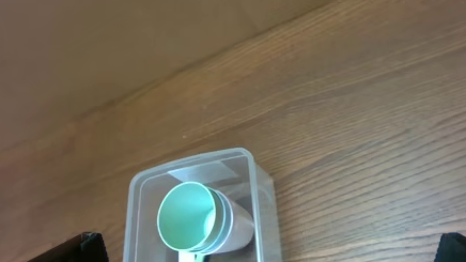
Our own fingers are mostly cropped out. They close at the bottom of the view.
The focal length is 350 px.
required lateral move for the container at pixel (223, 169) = left
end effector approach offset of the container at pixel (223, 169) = 329 mm
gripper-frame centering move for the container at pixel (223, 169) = left 58 mm, down 176 mm
